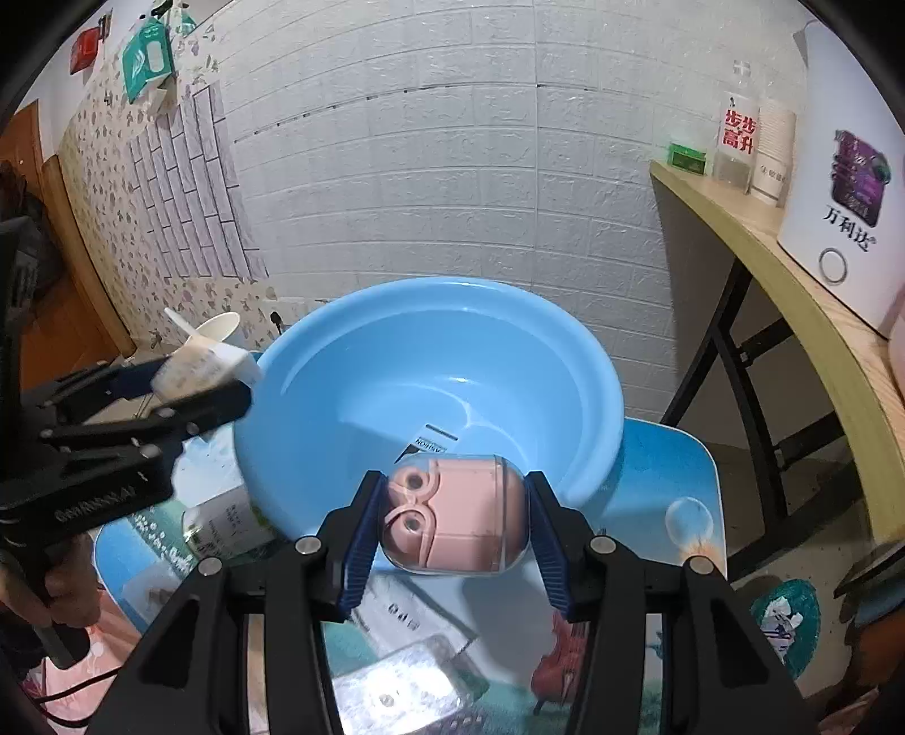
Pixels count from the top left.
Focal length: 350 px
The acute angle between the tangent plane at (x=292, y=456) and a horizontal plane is 69°.
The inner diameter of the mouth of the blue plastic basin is 233 mm.
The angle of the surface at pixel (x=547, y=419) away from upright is 23°.
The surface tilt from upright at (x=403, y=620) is 79°.
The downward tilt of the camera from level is 42°.
